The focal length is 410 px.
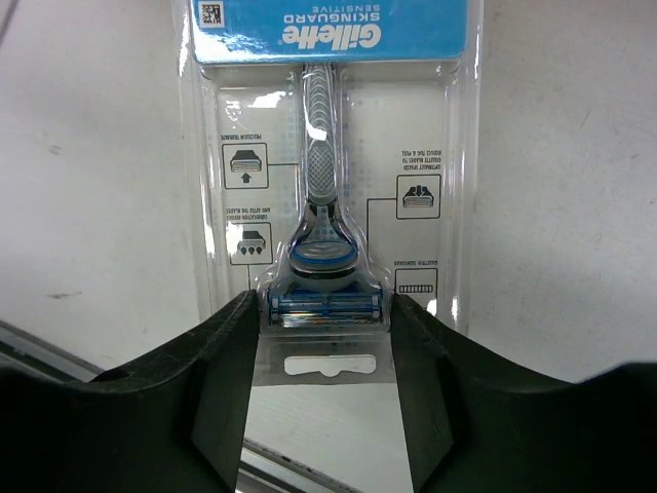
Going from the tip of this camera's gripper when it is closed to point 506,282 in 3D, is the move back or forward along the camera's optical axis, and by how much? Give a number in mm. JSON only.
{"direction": "forward", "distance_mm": 100}

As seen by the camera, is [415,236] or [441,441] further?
[415,236]

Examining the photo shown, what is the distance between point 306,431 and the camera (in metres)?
0.28

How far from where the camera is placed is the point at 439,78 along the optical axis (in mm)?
134

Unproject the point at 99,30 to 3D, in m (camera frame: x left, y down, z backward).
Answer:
(0.154, -0.145, -0.271)

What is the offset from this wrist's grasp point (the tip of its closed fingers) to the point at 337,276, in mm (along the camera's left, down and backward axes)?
(-7, -8, 10)

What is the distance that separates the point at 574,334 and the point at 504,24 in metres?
0.19

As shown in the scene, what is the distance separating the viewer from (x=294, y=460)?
10.99 inches

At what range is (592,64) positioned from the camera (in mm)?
232

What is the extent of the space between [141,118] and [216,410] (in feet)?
0.81

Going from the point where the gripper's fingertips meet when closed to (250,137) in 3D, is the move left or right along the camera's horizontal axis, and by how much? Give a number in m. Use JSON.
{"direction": "left", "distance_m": 0.023}

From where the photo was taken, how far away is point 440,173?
143 mm

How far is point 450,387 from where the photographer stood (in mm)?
64

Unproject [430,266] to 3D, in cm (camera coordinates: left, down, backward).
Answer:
(-3.9, 0.8, -15.3)

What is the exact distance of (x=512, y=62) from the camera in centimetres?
23.8

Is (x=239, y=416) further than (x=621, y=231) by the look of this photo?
No

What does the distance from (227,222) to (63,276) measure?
0.706 ft

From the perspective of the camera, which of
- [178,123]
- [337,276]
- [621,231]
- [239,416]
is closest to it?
[239,416]

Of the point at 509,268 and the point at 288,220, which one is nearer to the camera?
the point at 288,220

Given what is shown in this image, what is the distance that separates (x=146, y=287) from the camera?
0.28m

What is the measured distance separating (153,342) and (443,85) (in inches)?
10.00

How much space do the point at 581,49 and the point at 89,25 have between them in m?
0.31

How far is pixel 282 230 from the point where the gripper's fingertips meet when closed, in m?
0.03

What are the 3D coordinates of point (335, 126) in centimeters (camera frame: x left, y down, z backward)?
(-0.3, -3.9, -13.3)

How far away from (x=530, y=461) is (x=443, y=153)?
112 mm

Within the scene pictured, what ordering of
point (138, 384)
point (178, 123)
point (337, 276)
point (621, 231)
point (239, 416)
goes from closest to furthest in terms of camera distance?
point (138, 384), point (239, 416), point (337, 276), point (621, 231), point (178, 123)

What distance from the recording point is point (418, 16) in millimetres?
118
